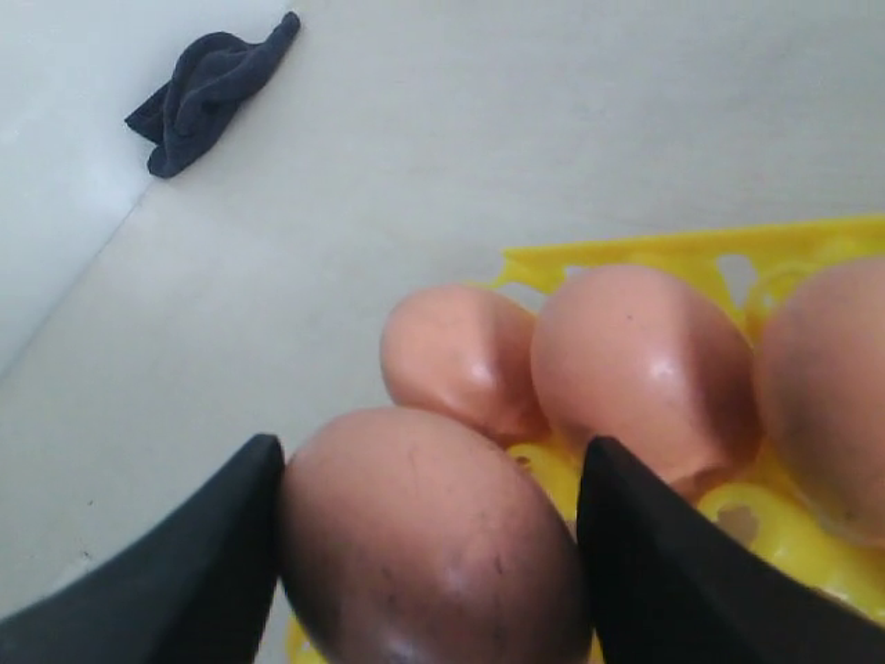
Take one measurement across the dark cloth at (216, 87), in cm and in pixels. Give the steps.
Real size ≈ 8.1 cm
Edges: (180, 57), (240, 108)
Size in the image = √((240 − 180)² + (108 − 57)²) = 79 px
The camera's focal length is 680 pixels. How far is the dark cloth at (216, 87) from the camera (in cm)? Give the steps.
Depth = focal length × real size / size in the image = 680 × 8.1 / 79 = 69.7 cm
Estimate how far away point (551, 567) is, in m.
0.091
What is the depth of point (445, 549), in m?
0.086
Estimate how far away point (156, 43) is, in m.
0.700
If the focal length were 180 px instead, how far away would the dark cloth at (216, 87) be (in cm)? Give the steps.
Depth = focal length × real size / size in the image = 180 × 8.1 / 79 = 18.5 cm
